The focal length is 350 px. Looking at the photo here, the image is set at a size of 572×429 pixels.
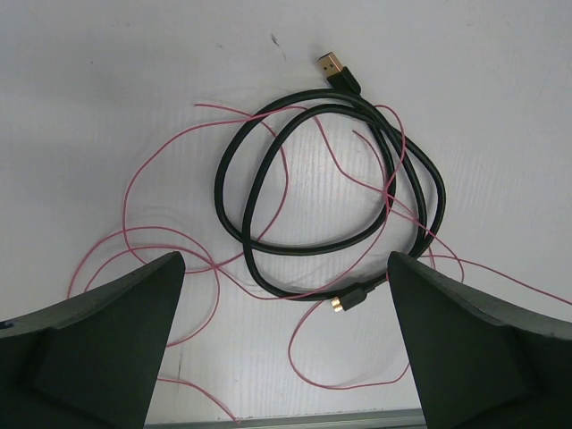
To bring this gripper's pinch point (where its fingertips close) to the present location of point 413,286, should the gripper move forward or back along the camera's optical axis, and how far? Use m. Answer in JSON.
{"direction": "back", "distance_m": 0.028}

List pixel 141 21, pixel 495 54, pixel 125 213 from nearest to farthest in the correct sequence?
pixel 141 21 < pixel 125 213 < pixel 495 54

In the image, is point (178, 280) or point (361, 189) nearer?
point (178, 280)

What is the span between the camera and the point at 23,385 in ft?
0.202

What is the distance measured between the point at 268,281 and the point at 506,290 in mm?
203

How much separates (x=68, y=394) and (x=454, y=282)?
0.343ft

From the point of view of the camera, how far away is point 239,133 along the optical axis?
214mm

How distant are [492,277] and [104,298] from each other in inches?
11.46

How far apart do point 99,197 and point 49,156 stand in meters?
0.035

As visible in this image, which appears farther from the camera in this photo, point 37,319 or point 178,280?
point 178,280

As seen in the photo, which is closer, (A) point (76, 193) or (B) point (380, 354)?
(A) point (76, 193)

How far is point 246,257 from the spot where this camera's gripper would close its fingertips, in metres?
0.087

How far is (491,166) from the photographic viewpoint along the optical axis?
0.859ft

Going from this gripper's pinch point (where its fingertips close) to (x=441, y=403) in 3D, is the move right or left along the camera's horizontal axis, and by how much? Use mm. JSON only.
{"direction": "right", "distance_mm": 46}

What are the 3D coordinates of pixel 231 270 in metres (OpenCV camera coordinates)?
(-0.038, 0.034, 0.240)

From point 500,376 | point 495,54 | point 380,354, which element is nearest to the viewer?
point 500,376

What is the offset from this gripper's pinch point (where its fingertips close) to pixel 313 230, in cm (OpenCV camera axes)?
(1.9, -1.0, 9.5)

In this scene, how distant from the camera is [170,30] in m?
0.199

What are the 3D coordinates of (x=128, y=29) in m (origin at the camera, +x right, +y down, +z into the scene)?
(-0.090, -0.107, 0.194)

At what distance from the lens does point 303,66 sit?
0.716 ft

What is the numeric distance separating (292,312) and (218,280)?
6.0cm

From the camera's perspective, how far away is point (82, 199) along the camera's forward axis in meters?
0.210

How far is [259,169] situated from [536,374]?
0.183 meters

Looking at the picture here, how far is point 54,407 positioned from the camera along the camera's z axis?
0.230 feet

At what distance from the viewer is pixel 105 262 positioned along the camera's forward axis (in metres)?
0.221

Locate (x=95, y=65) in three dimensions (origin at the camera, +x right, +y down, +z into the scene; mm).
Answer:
(-109, -87, 195)

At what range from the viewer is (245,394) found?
0.265 m
